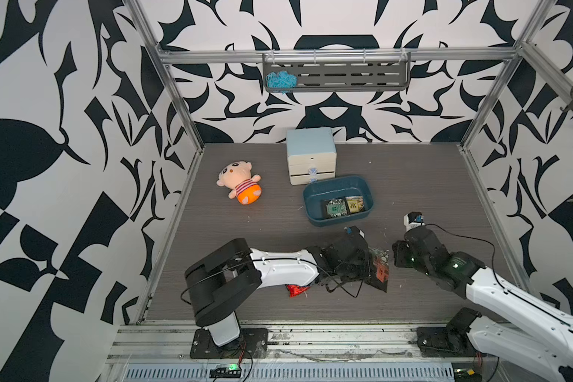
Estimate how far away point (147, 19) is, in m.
0.86
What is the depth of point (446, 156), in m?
1.23
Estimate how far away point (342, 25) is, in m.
0.88
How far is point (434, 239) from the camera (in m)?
0.63
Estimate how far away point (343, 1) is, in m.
0.83
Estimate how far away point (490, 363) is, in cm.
72.4
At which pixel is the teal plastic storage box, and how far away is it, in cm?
(343, 198), 104.2 cm
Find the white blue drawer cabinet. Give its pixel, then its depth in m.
(312, 152), 0.986 m
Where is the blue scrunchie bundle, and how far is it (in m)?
(283, 78), 0.925 m
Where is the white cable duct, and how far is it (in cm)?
(144, 373), 71.4 cm
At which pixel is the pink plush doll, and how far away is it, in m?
(238, 176), 1.020 m
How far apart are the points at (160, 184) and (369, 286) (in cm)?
78.5
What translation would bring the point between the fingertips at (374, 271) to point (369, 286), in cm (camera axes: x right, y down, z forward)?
-1.2, 5.3, 1.9
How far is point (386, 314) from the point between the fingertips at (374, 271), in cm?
11.9
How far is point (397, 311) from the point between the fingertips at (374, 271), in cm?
12.7
